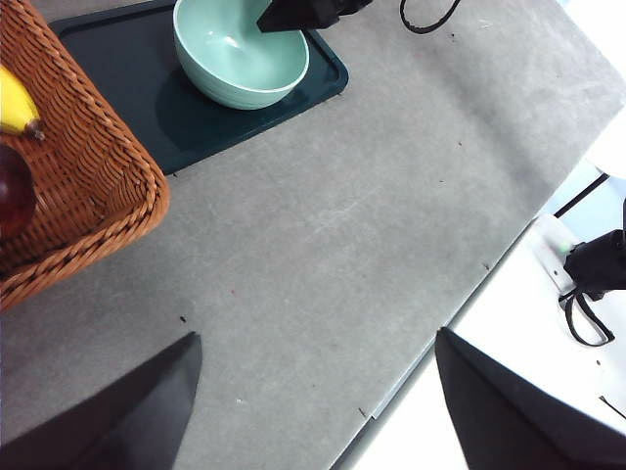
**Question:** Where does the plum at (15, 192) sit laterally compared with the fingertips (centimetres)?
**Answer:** That's 18.3 centimetres to the left.

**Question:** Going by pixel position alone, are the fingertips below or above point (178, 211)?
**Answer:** The fingertips appear below point (178, 211) in the 2D image.

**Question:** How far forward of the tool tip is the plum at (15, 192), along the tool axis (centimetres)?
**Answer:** 15.3 centimetres from the fingertips.

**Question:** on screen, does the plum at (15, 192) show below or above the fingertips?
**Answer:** The plum at (15, 192) appears above the fingertips in the picture.

